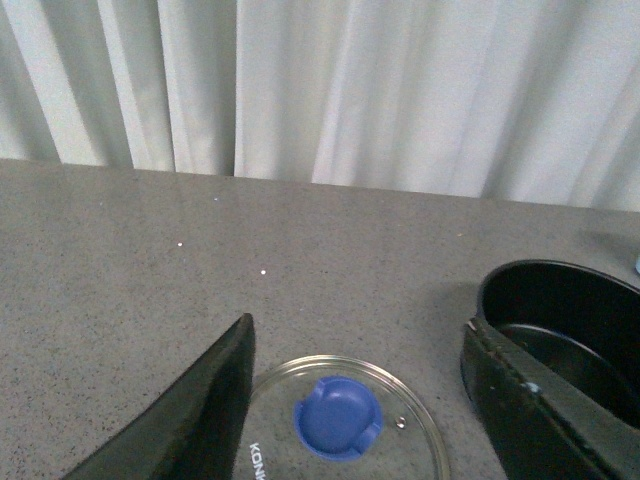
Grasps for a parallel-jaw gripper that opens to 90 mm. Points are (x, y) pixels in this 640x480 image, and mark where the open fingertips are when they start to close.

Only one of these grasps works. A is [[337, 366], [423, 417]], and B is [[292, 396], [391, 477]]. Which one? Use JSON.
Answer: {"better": "B", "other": "misses"}

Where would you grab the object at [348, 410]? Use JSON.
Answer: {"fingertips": [[277, 429], [391, 449]]}

